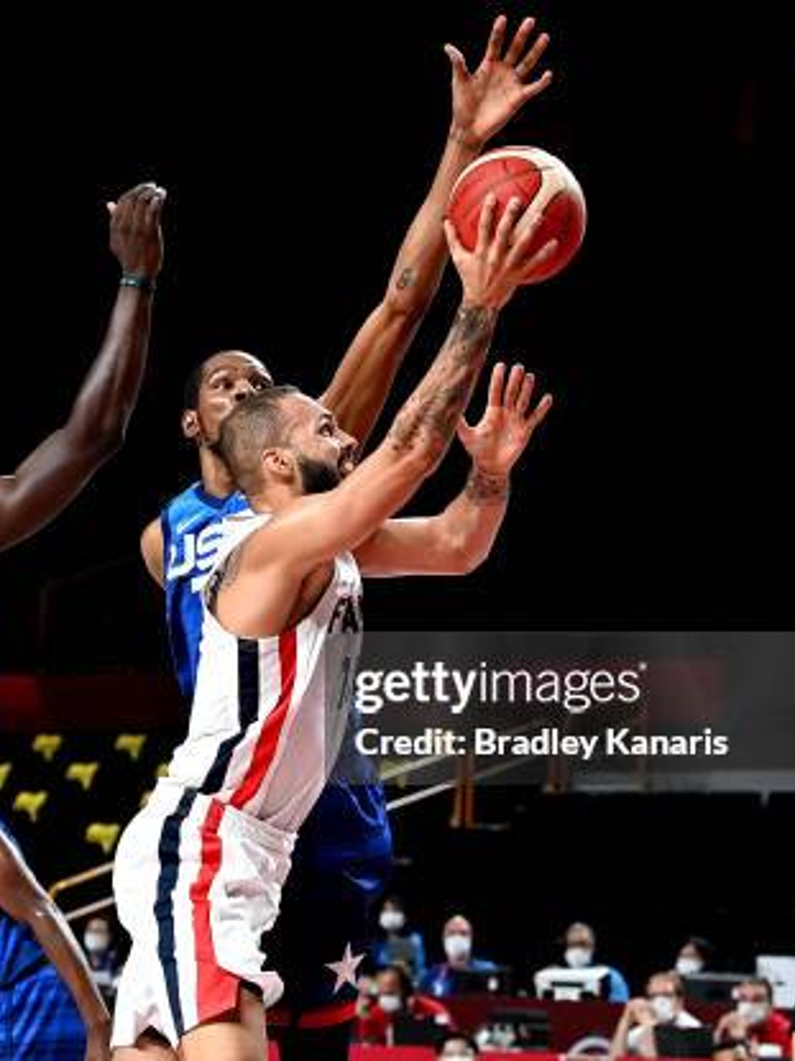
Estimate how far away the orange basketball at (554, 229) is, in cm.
493.4
